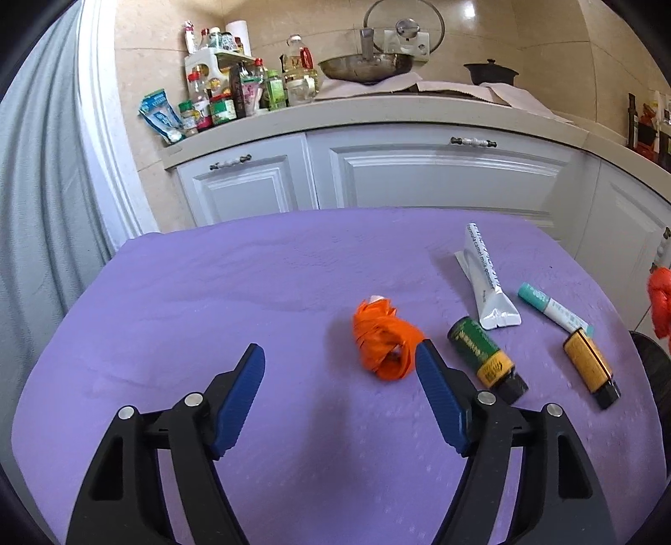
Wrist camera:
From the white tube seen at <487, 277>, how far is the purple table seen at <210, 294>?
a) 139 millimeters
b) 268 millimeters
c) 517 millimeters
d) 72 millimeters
b
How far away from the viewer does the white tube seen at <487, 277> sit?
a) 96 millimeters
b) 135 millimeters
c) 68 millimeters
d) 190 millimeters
d
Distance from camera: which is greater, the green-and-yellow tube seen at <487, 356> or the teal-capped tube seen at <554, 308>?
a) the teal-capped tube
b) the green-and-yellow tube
a
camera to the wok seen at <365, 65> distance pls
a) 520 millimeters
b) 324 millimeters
a
